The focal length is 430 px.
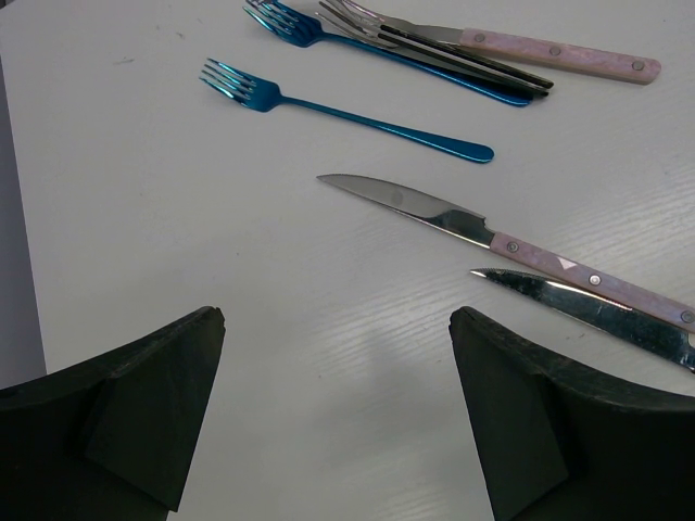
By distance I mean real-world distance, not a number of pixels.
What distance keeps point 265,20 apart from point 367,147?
0.432 ft

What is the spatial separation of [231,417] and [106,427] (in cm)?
20.8

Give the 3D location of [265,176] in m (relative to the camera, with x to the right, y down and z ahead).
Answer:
(-0.060, -0.064, 0.300)

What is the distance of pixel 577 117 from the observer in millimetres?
251

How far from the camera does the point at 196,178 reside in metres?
0.315

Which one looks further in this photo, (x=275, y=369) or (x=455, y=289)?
(x=275, y=369)

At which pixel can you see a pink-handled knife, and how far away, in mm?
[489,232], 251 mm

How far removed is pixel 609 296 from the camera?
227 millimetres

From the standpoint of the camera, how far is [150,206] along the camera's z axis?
0.322m

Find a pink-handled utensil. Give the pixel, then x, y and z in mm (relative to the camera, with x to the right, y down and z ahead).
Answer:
[510, 46], at (101, -138, 264)

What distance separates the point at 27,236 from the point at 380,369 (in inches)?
12.30

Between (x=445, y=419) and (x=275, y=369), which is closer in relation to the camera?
(x=445, y=419)

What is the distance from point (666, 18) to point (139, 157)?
1.203 feet

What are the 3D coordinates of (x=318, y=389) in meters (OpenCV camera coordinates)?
(-0.020, 0.076, 0.264)

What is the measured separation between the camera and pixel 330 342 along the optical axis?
26.7 centimetres

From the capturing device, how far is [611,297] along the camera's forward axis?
227mm

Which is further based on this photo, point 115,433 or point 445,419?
point 445,419

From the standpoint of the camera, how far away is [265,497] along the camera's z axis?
10.27 inches

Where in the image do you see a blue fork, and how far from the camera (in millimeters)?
(348, 114), 289 millimeters

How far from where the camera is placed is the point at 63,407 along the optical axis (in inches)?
2.74
